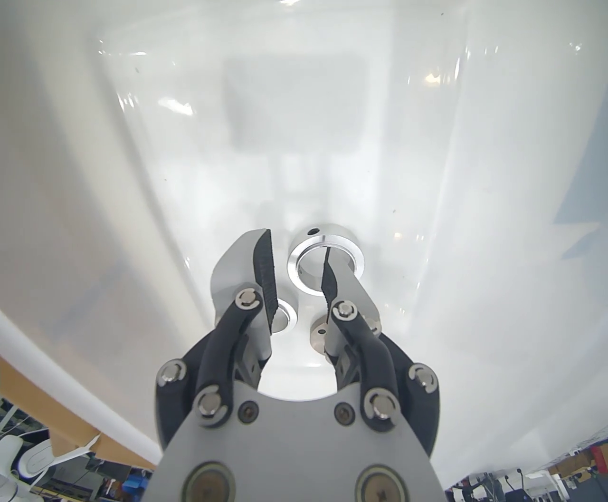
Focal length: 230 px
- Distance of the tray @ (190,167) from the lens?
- 5.0 inches
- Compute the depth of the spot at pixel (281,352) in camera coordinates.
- 8.8 inches
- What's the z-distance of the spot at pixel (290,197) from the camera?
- 5.3 inches
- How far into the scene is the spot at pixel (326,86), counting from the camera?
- 4.1 inches
